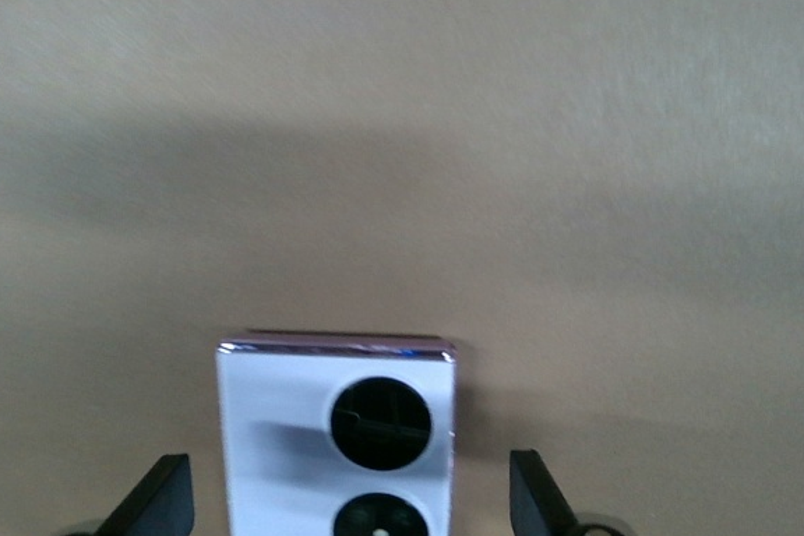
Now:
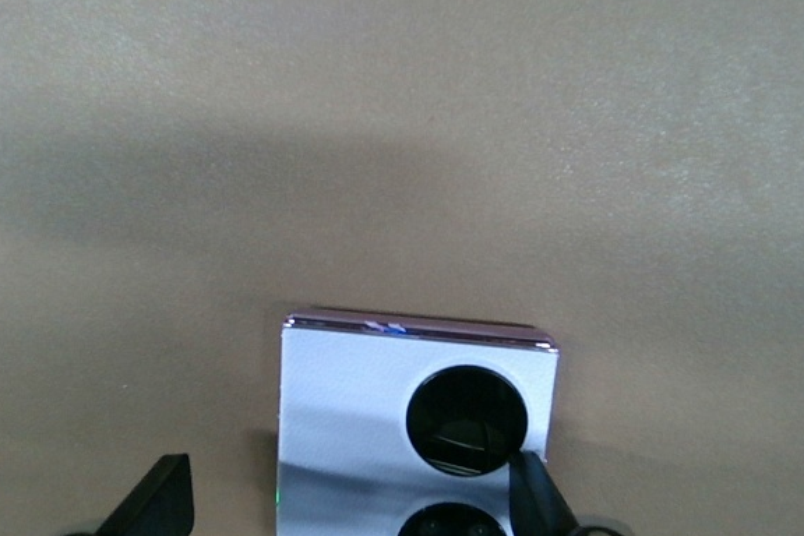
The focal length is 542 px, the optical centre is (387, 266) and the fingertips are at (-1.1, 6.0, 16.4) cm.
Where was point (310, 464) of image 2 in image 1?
[253, 465]
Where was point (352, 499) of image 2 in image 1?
[292, 493]
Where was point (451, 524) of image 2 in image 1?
[376, 510]
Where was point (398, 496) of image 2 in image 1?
[329, 489]
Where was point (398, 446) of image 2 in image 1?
[324, 447]
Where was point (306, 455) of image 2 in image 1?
[249, 458]
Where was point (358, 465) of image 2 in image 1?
[292, 465]
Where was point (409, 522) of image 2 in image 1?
[342, 511]
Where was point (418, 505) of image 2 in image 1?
[347, 497]
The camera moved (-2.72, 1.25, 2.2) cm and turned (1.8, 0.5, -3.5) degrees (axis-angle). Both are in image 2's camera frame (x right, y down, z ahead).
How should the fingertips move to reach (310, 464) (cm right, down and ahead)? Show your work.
In image 1: (253, 465)
Lens distortion: small
With the camera's turn undone = (253, 465) rotated by (-1.8, -0.5, 3.5) degrees = (234, 476)
Disparity in x = 234 - 310 = -76 px
Pixels from centre = 234 - 387 = -153 px
Depth = (focal length * move right - pixels from centre * move ahead) / disparity = (542 * (-2.72) - (-153) * 2.2) / (-76) = (-1474.24 - (-336.6)) / (-76) = -1137.64 / (-76) = 15.0 cm
Right of the camera = (x - centre x) * depth / focal length = (310 - 387) * 15.0 / 542 = -2.1 cm
Down from the camera = (y - centre y) * depth / focal length = (464 - 266) * 15.0 / 542 = 5.5 cm
From the fingertips = (right, down, depth) - fingertips = (-2.1, 5.5, 15.0) - (-1.1, 6.0, 16.4) = (-1.0, -0.5, -1.4) cm
Between the fingers? yes
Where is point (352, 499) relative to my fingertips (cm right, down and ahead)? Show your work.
In image 1: (292, 493)
Lens distortion: small
With the camera's turn undone = (292, 493) rotated by (-1.8, -0.5, 3.5) degrees = (271, 507)
Disparity in x = 271 - 352 = -81 px
Pixels from centre = 271 - 387 = -116 px
Depth = (focal length * move right - pixels from centre * move ahead) / disparity = (542 * (-2.72) - (-116) * 2.2) / (-81) = (-1474.24 - (-255.2)) / (-81) = -1219.04 / (-81) = 15.0 cm
Right of the camera = (x - centre x) * depth / focal length = (352 - 387) * 15.0 / 542 = -1.0 cm
Down from the camera = (y - centre y) * depth / focal length = (499 - 266) * 15.0 / 542 = 6.4 cm
From the fingertips = (right, down, depth) - fingertips = (-1.0, 6.4, 15.0) - (-1.1, 6.0, 16.4) = (0.1, 0.4, -1.4) cm
Between the fingers? yes
